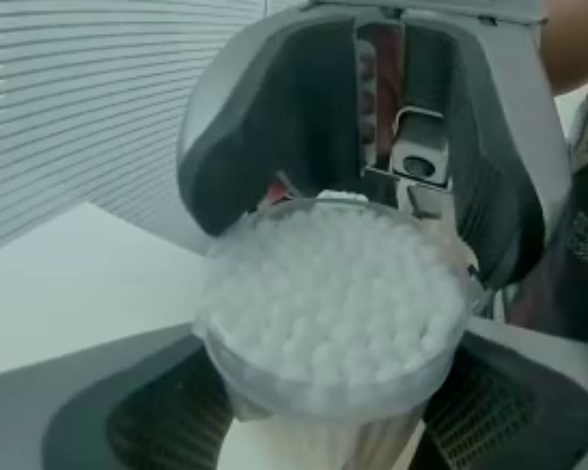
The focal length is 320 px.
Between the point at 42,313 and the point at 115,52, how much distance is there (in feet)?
1.514

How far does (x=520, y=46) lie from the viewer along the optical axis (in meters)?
0.077

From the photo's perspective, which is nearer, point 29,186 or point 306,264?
point 306,264

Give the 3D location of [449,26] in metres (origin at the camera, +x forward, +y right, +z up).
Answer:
(0.087, 0.053, 0.069)

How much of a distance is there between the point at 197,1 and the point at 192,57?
0.448ft

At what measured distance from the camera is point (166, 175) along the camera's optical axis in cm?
77.8

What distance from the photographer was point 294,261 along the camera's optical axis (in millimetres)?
76

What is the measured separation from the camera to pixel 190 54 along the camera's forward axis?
27.11 inches

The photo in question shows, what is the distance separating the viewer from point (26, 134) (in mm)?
428

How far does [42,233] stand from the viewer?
1.565 feet

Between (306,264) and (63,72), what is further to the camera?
(63,72)

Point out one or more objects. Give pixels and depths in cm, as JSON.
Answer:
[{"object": "cotton swab container", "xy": [330, 309], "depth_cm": 6.8}]

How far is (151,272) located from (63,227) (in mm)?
204

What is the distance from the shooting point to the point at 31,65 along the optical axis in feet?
1.263

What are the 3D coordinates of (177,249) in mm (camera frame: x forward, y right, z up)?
(489, -176, -24)

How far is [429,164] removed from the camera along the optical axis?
154 millimetres

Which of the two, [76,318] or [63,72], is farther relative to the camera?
[63,72]

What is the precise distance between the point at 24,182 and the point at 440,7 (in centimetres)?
61.7
